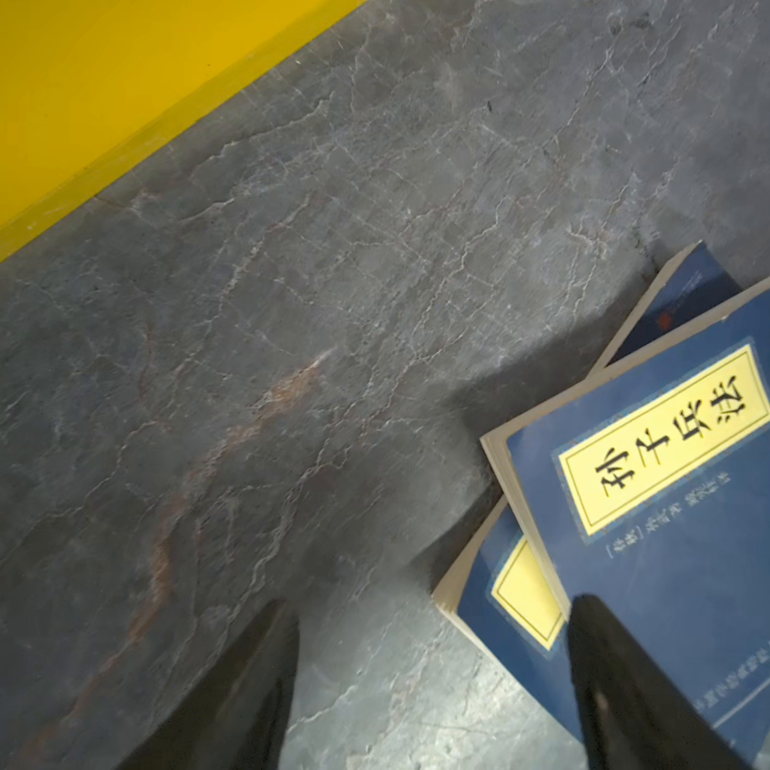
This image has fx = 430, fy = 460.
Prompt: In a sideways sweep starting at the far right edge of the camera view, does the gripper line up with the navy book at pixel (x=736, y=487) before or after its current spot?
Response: before

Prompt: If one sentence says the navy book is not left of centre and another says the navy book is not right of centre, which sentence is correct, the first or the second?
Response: the first

